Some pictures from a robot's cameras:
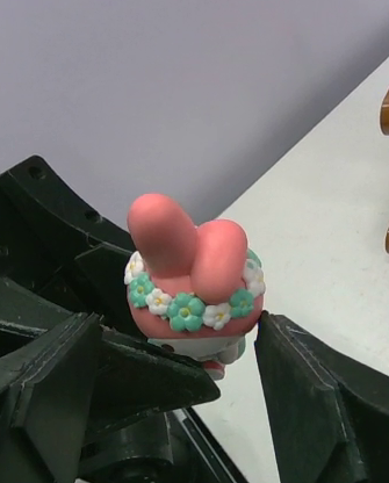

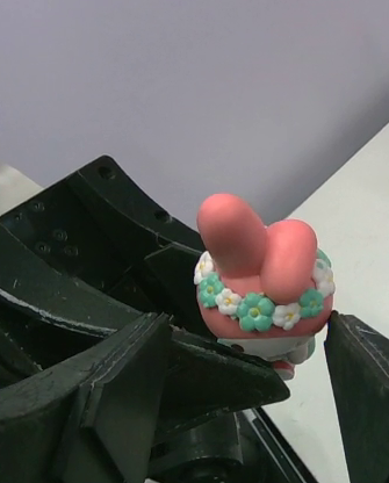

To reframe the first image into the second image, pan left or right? Left.
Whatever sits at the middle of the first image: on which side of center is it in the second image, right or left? Right.
